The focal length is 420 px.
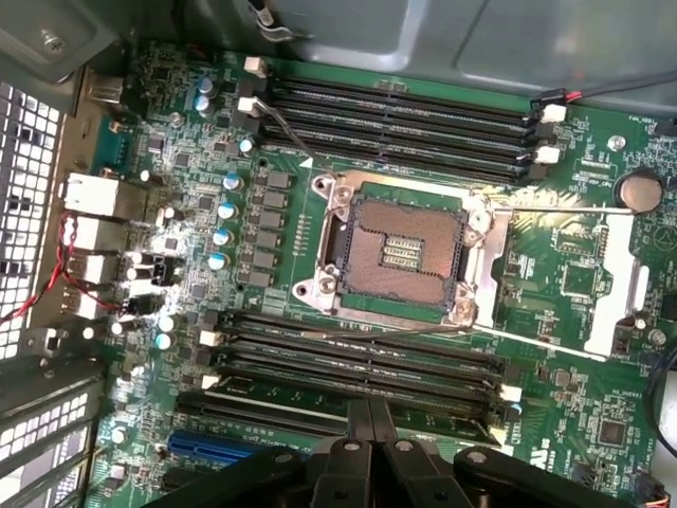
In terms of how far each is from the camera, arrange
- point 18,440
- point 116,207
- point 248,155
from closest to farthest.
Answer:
point 18,440 < point 116,207 < point 248,155

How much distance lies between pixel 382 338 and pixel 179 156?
144mm

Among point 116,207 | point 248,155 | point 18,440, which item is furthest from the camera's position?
point 248,155

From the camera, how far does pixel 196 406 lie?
0.211 m

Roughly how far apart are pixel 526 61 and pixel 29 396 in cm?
26.1

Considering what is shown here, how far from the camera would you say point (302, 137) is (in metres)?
0.216

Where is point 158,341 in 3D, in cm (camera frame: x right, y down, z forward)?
(-9.2, 4.2, 21.2)

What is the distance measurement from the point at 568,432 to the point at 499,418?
42 millimetres

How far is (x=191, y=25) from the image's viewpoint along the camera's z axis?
201mm

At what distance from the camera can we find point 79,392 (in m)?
0.201

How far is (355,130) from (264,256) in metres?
0.080

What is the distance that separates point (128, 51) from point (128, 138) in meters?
0.048

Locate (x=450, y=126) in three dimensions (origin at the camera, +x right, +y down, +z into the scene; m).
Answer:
(0.058, -0.068, 0.213)

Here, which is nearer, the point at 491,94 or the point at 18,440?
the point at 18,440

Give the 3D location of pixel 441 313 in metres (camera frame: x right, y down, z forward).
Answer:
(0.053, 0.028, 0.213)

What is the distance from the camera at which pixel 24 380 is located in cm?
18.4

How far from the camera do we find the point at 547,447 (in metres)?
0.210

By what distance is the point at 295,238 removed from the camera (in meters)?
0.218

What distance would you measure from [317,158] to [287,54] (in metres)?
0.058

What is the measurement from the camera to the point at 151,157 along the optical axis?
0.729 ft

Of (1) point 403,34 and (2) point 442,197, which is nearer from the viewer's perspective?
(1) point 403,34

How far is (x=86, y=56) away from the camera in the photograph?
170 millimetres
